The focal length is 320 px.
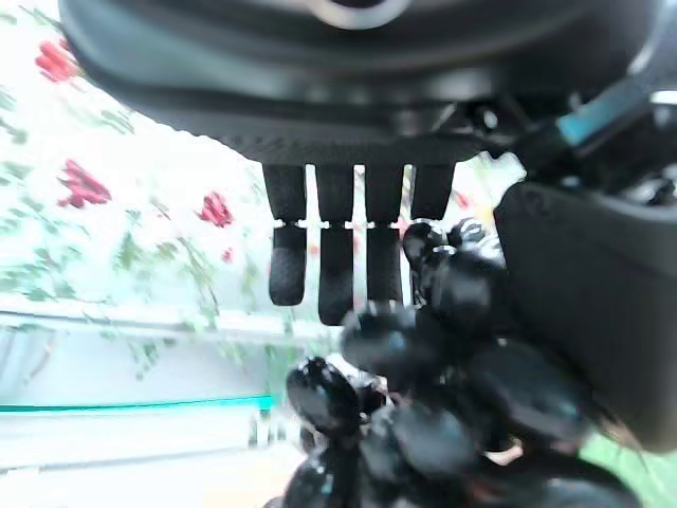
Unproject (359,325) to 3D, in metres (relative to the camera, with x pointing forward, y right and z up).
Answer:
(0.089, 0.001, -0.016)

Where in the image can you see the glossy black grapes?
(445, 391)

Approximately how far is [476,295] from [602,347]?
0.03m

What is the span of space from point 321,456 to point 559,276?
7.3 centimetres

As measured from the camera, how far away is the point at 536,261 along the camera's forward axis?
0.07m

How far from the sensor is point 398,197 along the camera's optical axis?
4.98 inches

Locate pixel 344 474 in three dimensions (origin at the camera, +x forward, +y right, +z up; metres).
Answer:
(0.081, -0.003, -0.053)

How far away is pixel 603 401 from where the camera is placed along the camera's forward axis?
0.07 meters

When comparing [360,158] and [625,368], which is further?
[360,158]

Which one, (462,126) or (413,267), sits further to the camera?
(413,267)

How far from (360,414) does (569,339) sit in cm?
5.5

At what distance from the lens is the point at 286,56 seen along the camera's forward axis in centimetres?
4.5

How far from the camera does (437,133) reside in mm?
65

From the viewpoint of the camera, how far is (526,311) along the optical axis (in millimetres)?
73

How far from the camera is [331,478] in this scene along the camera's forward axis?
3.13 inches

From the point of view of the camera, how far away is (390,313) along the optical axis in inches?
3.53

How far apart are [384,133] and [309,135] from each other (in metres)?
0.01
